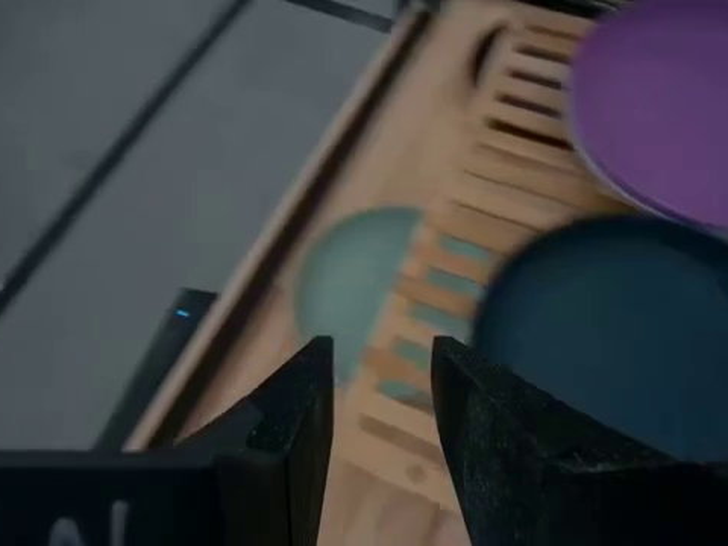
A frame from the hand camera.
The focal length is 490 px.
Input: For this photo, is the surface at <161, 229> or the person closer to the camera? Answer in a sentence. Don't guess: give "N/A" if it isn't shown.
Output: N/A
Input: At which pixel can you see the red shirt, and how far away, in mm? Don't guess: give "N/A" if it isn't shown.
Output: N/A
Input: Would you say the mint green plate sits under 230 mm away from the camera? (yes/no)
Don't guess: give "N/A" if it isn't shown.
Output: No.
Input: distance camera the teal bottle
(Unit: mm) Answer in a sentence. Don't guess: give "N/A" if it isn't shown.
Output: N/A
